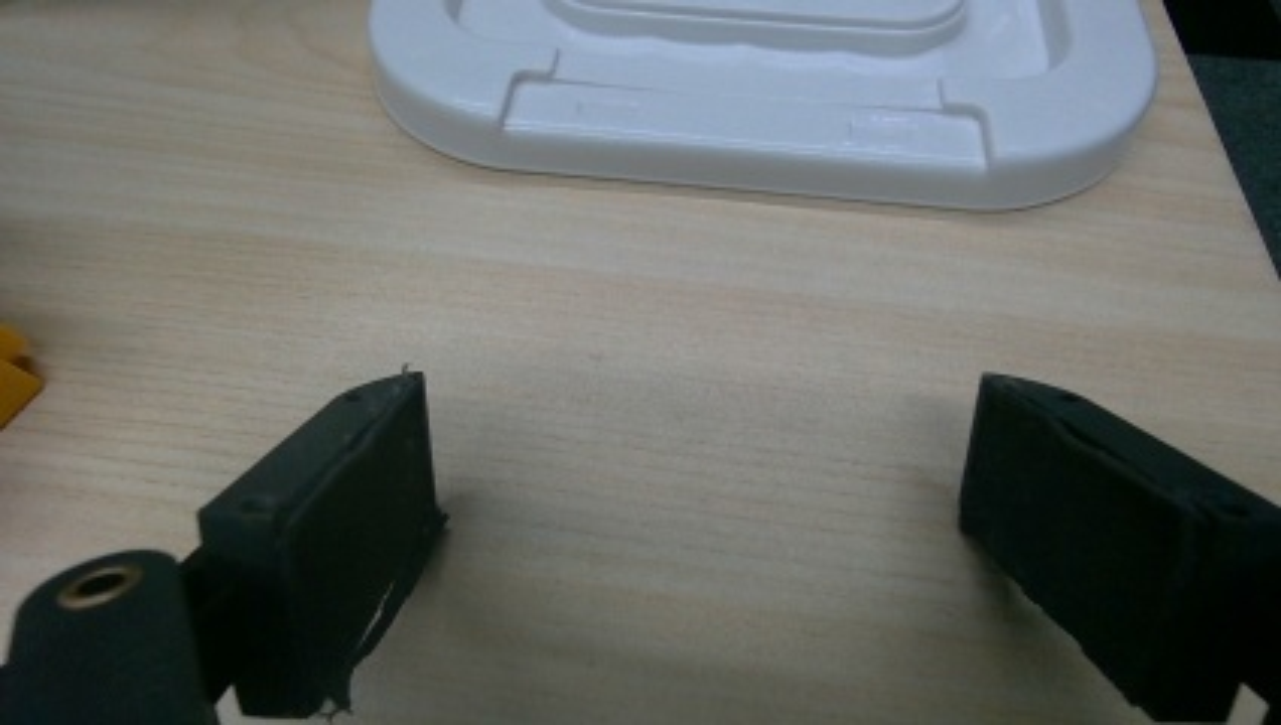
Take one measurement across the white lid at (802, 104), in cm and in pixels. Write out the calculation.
Real span: about 15.1 cm
Edge pixels: (385, 104), (1146, 104)
Apparent span = 1146 - 385 = 761 px
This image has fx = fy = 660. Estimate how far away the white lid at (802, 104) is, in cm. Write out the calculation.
Distance from the camera = focal length * real span / apparent span = 660 * 15.1 / 761 = 13.1 cm
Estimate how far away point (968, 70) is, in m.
0.142
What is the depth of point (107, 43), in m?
0.157
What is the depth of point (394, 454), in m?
0.073
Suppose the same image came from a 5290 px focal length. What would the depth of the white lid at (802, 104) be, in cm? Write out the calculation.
Distance from the camera = focal length * real span / apparent span = 5290 * 15.1 / 761 = 105.0 cm
